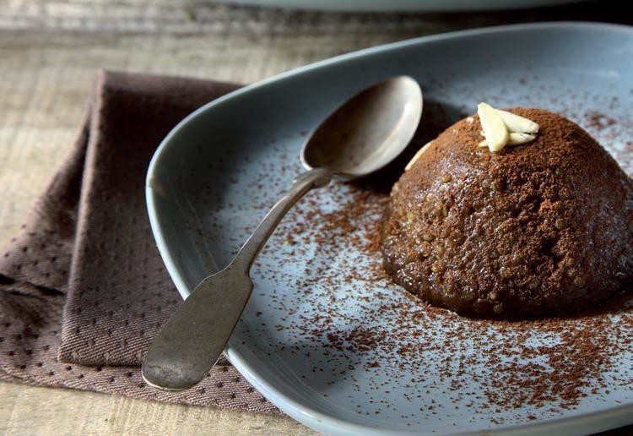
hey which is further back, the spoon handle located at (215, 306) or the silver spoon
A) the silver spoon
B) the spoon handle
A)
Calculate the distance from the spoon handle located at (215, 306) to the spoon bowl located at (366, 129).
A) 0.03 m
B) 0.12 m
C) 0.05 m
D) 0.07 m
B)
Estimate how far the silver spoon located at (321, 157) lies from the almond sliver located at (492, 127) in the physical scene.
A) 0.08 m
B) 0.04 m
A)
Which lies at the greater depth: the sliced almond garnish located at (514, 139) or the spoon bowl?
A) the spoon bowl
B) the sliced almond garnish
A)
